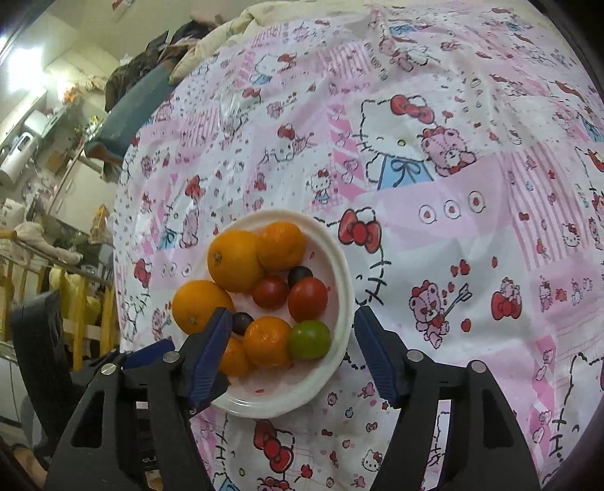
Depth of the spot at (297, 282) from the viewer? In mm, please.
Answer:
~184 millimetres
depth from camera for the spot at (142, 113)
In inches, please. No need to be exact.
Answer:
~18 inches
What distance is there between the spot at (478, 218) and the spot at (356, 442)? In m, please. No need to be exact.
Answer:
~0.20 metres
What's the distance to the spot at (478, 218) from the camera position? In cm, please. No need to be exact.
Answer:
~14 centimetres
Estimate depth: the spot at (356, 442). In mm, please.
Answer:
~129 millimetres
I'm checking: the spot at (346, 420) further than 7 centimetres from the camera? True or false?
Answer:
true
